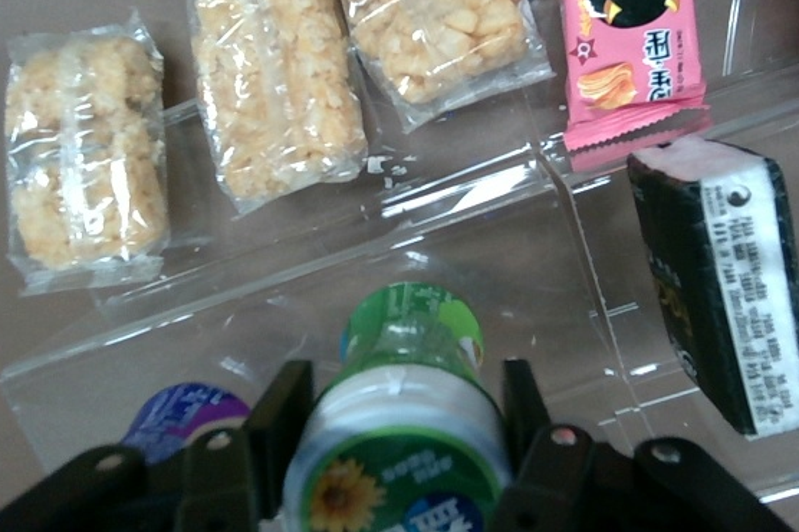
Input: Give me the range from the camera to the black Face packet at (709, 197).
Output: 13.5 cm
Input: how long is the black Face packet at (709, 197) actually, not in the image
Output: 8.5 cm
